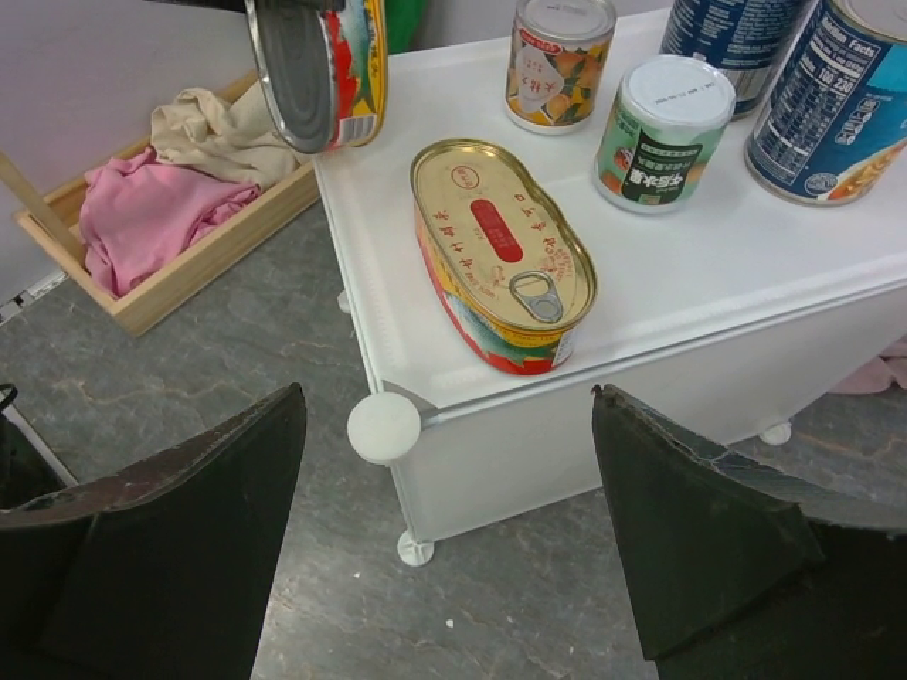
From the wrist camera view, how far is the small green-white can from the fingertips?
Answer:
Estimated at 24.6 cm.
